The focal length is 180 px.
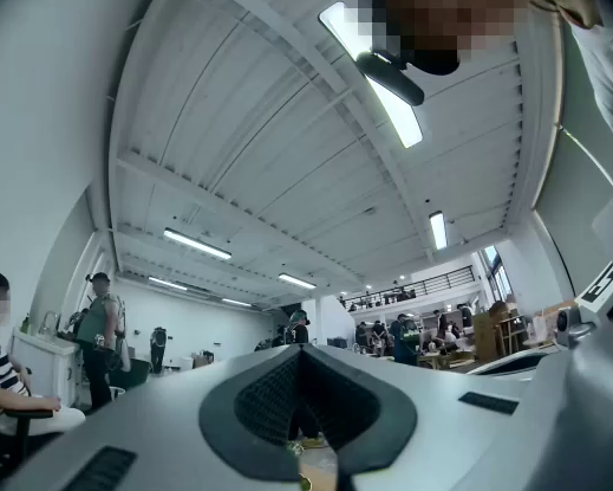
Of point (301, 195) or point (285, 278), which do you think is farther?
point (285, 278)

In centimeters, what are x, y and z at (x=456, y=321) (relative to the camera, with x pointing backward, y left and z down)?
(-539.8, -579.4, 278.7)

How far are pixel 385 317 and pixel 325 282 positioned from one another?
375.3 cm

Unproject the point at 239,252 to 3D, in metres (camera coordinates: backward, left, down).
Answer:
(-3.595, 1.407, 0.139)

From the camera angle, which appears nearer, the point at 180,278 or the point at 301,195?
the point at 301,195

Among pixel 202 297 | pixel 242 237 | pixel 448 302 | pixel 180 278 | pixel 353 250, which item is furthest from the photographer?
pixel 448 302

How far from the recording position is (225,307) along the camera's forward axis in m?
5.359

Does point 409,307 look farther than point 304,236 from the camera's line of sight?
Yes

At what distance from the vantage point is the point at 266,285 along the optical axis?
5285 mm

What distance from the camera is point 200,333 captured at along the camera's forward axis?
4.585 metres

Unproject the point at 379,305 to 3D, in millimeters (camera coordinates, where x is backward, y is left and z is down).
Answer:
(-6884, -3045, 2457)

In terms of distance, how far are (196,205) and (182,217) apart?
1.493ft

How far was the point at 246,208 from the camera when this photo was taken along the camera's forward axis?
8.214ft

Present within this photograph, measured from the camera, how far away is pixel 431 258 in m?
3.705

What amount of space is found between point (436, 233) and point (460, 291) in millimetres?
5260

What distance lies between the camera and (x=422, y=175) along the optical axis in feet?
6.659

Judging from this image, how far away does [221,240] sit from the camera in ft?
10.403

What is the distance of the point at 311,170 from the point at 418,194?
157.5 centimetres

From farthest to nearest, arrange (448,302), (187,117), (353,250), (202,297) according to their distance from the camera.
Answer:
(448,302)
(202,297)
(353,250)
(187,117)

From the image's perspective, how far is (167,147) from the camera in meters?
1.546

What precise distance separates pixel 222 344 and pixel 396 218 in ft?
19.092

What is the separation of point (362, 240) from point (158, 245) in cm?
401.5

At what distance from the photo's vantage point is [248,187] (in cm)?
217.3
